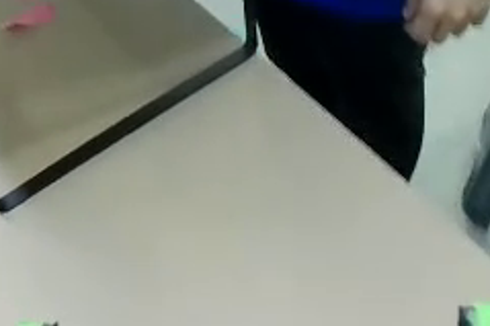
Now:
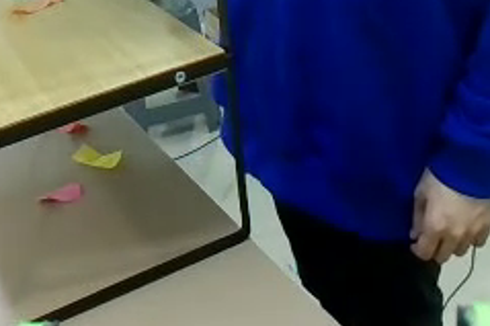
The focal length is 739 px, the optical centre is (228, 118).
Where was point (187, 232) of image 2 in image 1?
[186, 52]
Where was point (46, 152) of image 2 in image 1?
out of view
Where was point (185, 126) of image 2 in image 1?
out of view
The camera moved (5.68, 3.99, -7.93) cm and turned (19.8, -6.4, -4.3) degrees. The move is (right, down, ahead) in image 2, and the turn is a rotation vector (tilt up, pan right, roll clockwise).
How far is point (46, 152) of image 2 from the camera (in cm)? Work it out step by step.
In image 1: out of view, so can't triangulate
Depth by eye ≈ 71.0 cm
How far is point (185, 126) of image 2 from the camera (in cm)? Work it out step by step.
In image 1: out of view, so can't triangulate
Depth by eye ≈ 248.6 cm
